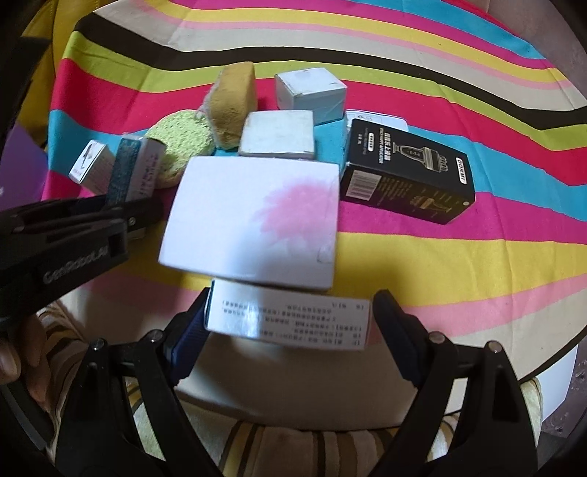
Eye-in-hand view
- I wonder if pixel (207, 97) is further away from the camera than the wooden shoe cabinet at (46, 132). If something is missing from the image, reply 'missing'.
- missing
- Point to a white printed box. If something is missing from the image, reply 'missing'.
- (290, 318)
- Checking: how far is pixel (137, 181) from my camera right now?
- 4.7 inches
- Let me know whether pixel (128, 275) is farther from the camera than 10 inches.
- no
